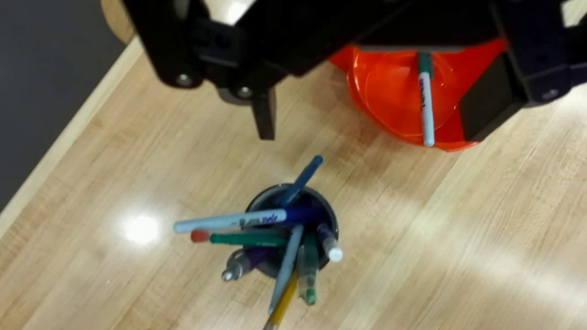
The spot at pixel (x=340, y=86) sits 29 centimeters from the camera.
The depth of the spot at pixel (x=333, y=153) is 28 centimeters.
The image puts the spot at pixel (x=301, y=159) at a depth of 29 centimeters.
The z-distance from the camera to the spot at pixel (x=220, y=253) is 29 centimeters.
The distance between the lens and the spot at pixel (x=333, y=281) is 28 centimeters.
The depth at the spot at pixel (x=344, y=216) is 28 centimeters.
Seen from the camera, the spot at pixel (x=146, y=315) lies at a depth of 28 centimeters.
